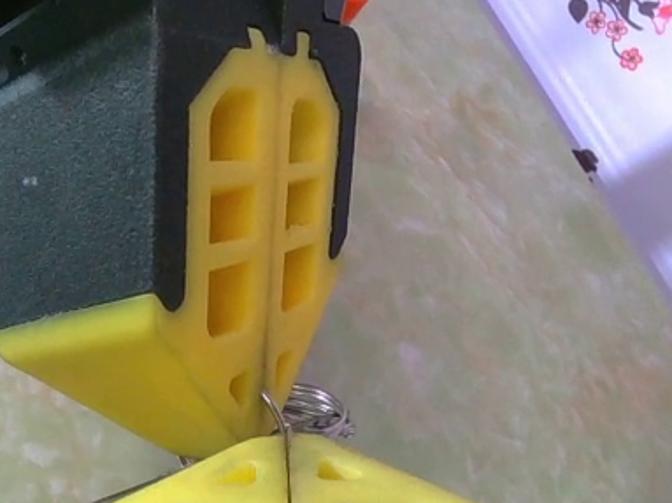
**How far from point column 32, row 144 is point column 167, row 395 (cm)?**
Around 3.9 cm.

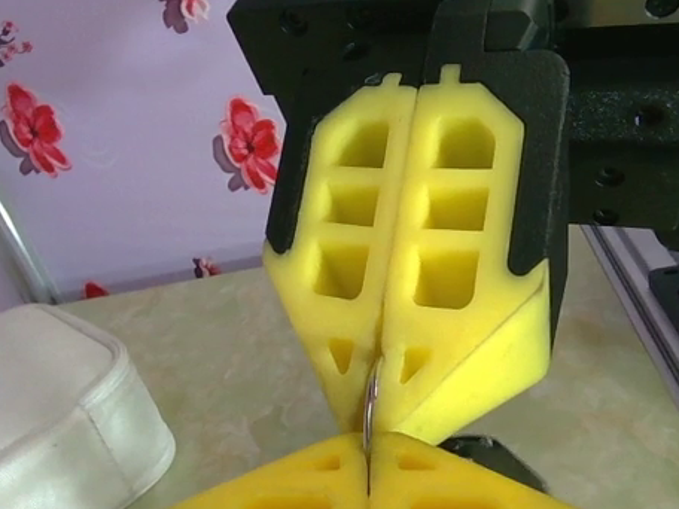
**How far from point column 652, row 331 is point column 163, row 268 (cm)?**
Around 61.3 cm.

